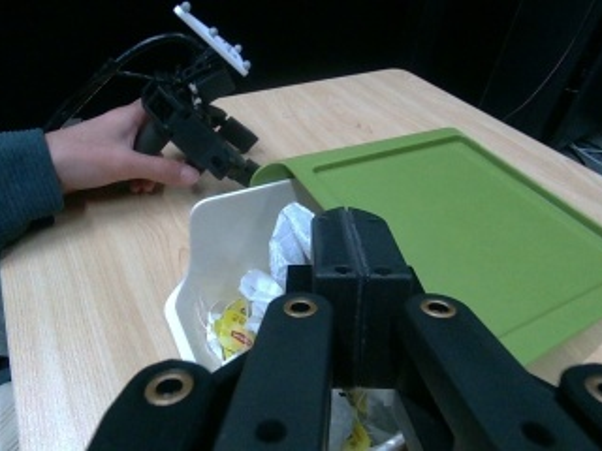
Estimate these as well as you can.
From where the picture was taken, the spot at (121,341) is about 10.6 inches away.
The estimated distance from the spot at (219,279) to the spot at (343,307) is 6.5 inches.
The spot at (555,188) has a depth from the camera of 17.8 inches.
